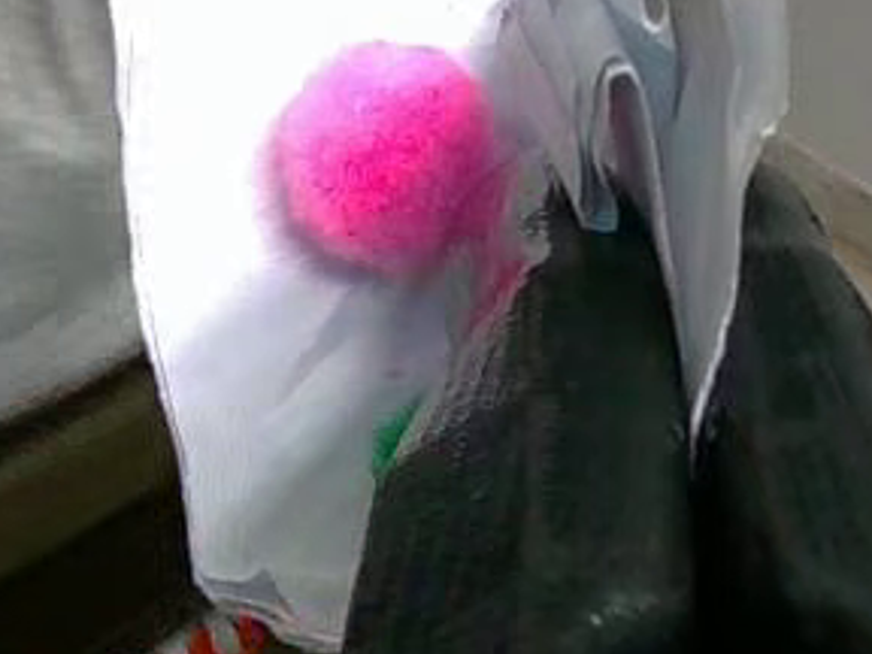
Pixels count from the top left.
Input: the pink pompom, width
Round it.
Output: About 0.02 m
